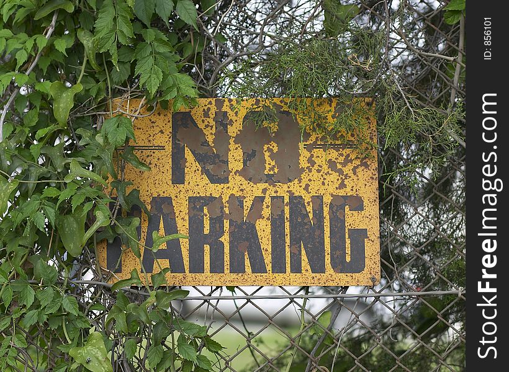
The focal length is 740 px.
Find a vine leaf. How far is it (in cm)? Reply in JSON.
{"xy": [72, 230], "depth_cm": 132.8}
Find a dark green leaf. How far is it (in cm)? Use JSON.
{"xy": [63, 100], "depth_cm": 133.1}
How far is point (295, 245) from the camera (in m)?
1.388
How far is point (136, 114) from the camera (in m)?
1.392
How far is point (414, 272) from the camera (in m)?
1.561
